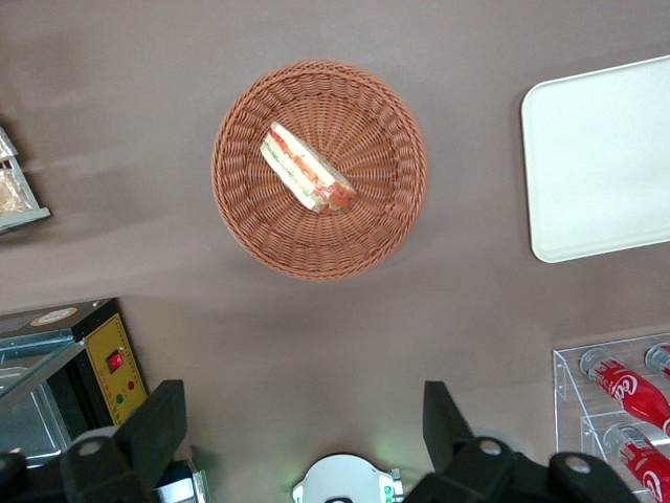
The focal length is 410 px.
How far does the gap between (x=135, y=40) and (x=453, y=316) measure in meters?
0.624

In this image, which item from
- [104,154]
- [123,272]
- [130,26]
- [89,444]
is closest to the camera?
[89,444]

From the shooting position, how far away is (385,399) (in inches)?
27.79

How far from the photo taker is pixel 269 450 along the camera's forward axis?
736 mm

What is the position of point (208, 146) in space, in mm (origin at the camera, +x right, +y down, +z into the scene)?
(-190, -163, 595)

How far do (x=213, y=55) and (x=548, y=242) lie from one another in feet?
1.859

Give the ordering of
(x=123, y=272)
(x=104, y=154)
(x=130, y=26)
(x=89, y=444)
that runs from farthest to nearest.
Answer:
1. (x=123, y=272)
2. (x=104, y=154)
3. (x=130, y=26)
4. (x=89, y=444)

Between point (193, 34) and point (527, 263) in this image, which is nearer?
point (193, 34)

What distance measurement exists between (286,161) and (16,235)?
461mm

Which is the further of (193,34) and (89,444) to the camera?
(193,34)

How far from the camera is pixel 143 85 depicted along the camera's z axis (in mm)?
573

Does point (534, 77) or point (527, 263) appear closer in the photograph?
point (534, 77)

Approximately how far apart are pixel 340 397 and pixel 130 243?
16.95 inches

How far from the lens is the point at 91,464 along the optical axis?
9.8 centimetres

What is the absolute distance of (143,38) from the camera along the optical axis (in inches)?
21.93

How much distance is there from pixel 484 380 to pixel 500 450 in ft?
2.133

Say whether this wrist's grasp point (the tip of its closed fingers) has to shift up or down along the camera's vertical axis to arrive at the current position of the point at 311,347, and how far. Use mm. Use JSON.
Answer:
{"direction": "down", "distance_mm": 99}

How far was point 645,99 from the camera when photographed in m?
0.570

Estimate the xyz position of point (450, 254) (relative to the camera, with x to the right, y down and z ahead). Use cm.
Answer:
(17.6, -0.5, 63.5)

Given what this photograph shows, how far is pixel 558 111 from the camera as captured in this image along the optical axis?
0.575 metres

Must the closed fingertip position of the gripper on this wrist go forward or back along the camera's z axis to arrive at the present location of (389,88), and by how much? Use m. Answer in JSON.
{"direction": "forward", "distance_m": 0.352}

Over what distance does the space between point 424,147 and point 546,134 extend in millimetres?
197

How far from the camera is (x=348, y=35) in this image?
55.4 centimetres

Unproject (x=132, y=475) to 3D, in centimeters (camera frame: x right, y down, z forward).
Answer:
(-4.5, 4.8, 8.8)

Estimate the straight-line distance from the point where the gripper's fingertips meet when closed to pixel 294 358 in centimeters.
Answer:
54.1

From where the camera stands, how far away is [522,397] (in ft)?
2.306

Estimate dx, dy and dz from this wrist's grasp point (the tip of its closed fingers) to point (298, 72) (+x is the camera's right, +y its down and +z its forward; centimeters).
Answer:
(-3.7, -28.5, 34.9)
